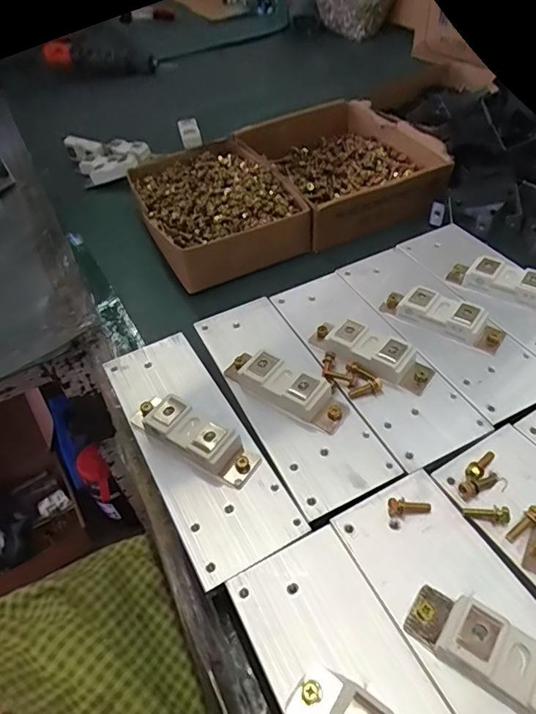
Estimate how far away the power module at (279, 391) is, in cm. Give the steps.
Edges: (235, 357), (344, 416)
Real size ≈ 8.4 cm
Size in pixels = √((344 − 235)² + (416 − 357)²) = 124 px
Focal length ≈ 490 px
Depth = focal length × real size ÷ size in pixels = 490 × 8.4 ÷ 124 = 33.2 cm
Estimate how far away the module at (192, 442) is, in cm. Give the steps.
Edges: (141, 402), (253, 472)
Real size ≈ 8.4 cm
Size in pixels = √((253 − 141)² + (472 − 402)²) = 132 px
Depth = focal length × real size ÷ size in pixels = 490 × 8.4 ÷ 132 = 31.2 cm
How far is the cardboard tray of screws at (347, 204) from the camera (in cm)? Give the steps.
Edges: (233, 135), (452, 168)
Real size ≈ 26.4 cm
Size in pixels = √((452 − 233)² + (168 − 135)²) = 221 px
Depth = focal length × real size ÷ size in pixels = 490 × 26.4 ÷ 221 = 58.5 cm
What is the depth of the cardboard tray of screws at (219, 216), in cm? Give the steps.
Edges: (150, 236), (291, 185)
Real size ≈ 16.9 cm
Size in pixels = √((291 − 150)² + (236 − 185)²) = 150 px
Depth = focal length × real size ÷ size in pixels = 490 × 16.9 ÷ 150 = 55.2 cm
